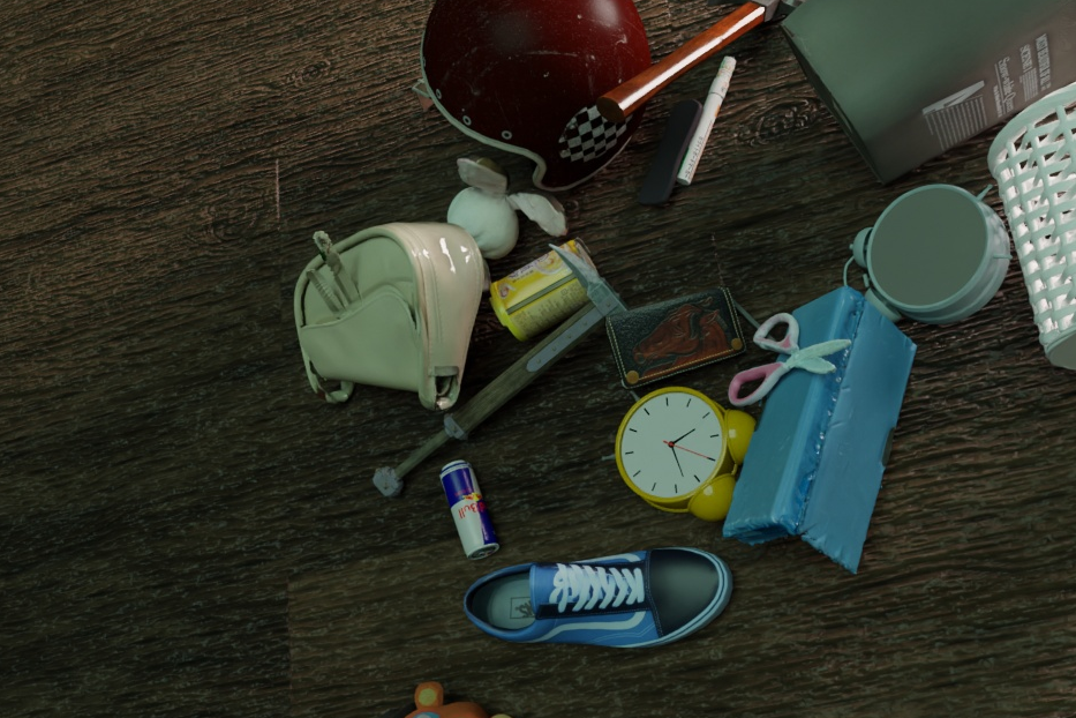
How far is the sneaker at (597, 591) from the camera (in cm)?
93.4
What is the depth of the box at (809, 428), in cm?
92.7
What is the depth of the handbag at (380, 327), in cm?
102.7
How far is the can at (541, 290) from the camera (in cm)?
106.4
